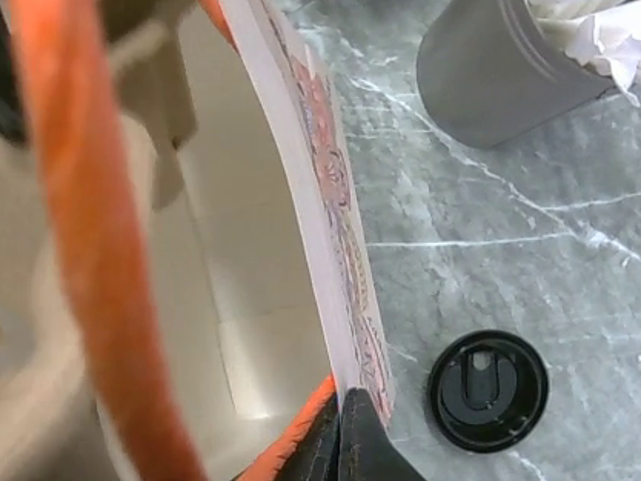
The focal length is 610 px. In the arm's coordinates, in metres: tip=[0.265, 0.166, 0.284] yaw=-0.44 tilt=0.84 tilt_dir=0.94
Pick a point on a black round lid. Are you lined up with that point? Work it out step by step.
Black round lid: pixel (486, 388)
Where the gripper would land if it went straight down: (288, 338)
Gap right in the picture ≈ 0.147 m
Gap up in the picture ≈ -0.043 m
Picture right, in the arm's axes = (cos(yaw), sin(yaw)) = (cos(-0.44), sin(-0.44)) = (0.905, -0.426)
Picture up, in the arm's axes = (-sin(yaw), cos(yaw)) = (0.426, 0.905)
Move = gap right × picture right + gap up × picture up = 0.147 × (0.905, -0.426) + (-0.043) × (0.426, 0.905) = (0.115, -0.102) m
Goal = tip + move = (0.265, 0.166) + (0.115, -0.102) = (0.380, 0.064) m
Distance to move = √(0.115² + (-0.102)²) = 0.154 m
Lined up (within 0.02 m)? 0.154 ≥ 0.02, so no
